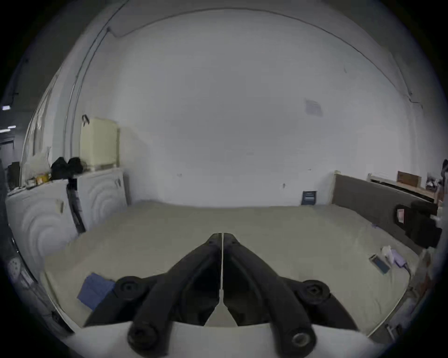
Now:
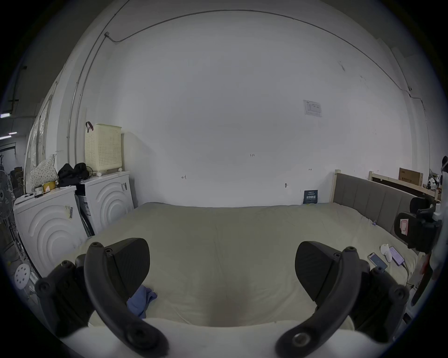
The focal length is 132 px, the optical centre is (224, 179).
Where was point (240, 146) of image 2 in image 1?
[238, 144]
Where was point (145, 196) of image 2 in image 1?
[139, 193]
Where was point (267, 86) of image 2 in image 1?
[267, 85]
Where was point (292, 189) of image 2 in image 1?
[290, 190]
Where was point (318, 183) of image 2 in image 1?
[316, 184]
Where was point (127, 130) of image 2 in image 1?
[124, 126]
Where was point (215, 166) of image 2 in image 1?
[211, 164]
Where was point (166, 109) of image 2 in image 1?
[164, 104]
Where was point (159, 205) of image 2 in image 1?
[153, 203]
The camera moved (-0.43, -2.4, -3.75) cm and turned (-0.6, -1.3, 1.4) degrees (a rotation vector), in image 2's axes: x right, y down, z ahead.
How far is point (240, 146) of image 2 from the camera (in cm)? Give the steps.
Same point in image 1: (238, 144)
Lens distortion: small
Without the rotation = (238, 144) rotated by (0.6, 1.3, -1.4) degrees = (240, 142)
Parallax in y = 142 − 146 = -4 px, too small to triangulate
Estimated depth ≈ 114.8 cm
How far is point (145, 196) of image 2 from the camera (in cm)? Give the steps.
Same point in image 1: (139, 193)
Lens distortion: too large to triangulate
Estimated depth ≈ 128.6 cm
